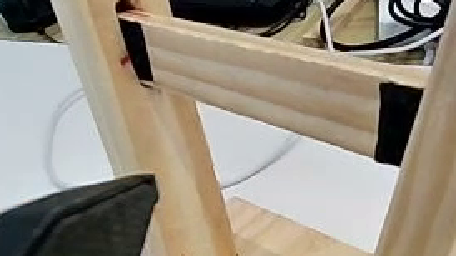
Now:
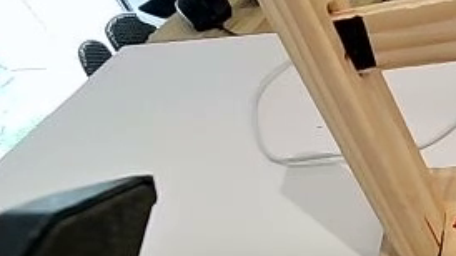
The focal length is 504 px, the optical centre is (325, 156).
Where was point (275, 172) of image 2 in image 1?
hidden
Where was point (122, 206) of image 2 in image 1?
on the gripper
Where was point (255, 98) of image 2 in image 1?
[56, 114]
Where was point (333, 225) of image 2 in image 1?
out of view
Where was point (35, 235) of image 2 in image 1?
on the gripper
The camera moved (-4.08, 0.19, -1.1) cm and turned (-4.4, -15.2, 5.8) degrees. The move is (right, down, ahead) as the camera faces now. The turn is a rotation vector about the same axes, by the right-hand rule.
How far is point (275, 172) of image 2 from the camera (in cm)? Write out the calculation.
In image 1: hidden, so can't triangulate
Estimated depth ≈ 36.5 cm
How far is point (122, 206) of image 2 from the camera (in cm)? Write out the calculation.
In image 1: it moves with the camera, so can't triangulate
Estimated depth ≈ 8.8 cm
